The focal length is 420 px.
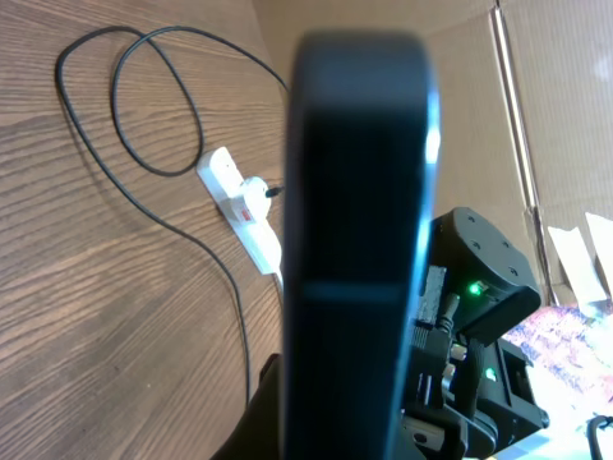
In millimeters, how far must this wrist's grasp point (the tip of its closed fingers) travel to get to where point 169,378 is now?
372

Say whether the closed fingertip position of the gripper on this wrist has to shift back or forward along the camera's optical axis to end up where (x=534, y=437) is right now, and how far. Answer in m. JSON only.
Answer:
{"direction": "forward", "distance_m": 0.175}

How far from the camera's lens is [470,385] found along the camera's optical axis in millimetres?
245

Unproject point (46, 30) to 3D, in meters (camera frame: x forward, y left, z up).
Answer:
(0.373, 0.236, 0.182)

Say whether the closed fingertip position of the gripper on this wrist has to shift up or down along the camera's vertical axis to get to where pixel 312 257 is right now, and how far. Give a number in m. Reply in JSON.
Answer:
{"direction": "up", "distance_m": 0.031}

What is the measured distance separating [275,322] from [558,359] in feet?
2.188

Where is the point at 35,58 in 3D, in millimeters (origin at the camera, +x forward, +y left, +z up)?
(356, 235, 149)

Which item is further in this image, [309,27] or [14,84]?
[309,27]

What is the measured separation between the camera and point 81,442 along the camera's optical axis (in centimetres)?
32.0

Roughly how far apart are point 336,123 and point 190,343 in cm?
46.2

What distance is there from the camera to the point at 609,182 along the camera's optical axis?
770 millimetres

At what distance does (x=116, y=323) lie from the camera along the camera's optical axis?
376 mm

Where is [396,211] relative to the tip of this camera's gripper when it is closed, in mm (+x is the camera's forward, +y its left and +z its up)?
(-50, -11, 36)

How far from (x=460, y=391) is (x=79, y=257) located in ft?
1.033

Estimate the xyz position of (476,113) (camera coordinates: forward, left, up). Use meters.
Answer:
(0.793, -0.327, 0.224)

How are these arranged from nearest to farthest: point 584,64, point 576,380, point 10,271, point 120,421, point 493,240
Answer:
point 493,240
point 10,271
point 120,421
point 584,64
point 576,380

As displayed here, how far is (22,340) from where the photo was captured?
0.972ft

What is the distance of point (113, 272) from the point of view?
0.384 m

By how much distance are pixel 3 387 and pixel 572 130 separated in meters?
0.895

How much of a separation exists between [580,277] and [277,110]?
706mm

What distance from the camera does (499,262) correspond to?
0.730ft

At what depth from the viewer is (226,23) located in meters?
0.723

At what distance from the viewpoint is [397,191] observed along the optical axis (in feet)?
0.144

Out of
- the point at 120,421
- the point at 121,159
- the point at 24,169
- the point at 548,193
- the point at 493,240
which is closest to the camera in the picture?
the point at 493,240

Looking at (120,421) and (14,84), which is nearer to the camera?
(14,84)

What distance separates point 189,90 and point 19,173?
0.296 m

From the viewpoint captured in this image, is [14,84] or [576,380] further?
[576,380]
